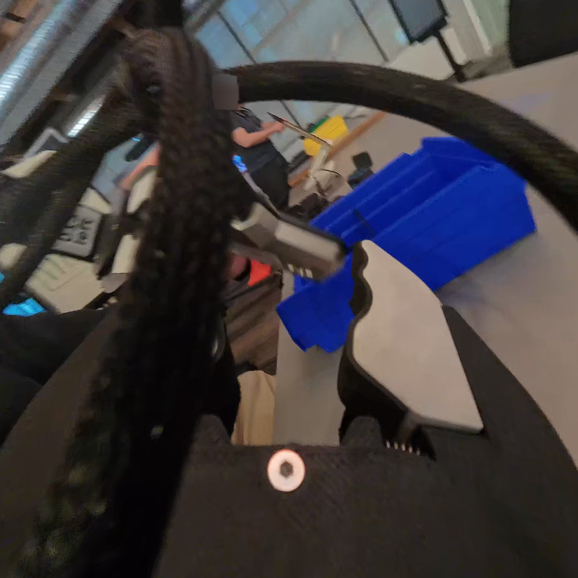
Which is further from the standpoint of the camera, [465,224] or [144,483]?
[465,224]

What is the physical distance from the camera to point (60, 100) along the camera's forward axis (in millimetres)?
3853

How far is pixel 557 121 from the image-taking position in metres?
0.43

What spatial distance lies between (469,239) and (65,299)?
0.77 meters

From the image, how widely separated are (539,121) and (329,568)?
0.65 m

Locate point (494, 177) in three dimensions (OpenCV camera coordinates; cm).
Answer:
(19.2, -10.6, 27.6)

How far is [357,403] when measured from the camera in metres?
0.07

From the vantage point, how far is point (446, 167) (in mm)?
424

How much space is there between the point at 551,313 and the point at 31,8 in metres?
4.32

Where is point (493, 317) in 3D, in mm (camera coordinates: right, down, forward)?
(182, 23, 274)

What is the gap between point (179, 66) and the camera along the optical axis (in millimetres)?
51

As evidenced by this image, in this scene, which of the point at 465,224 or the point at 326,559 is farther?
the point at 465,224

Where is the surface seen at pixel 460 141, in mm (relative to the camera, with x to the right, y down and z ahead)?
(203, -176, 344)

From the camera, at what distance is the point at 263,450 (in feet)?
0.18

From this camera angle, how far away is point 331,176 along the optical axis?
48.70 inches

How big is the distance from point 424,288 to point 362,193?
1.382 feet

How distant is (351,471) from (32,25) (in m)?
4.14

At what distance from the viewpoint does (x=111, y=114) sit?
0.191ft

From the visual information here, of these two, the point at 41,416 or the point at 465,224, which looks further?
the point at 465,224

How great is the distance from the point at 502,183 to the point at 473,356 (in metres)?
0.28

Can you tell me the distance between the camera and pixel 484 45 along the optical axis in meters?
3.79
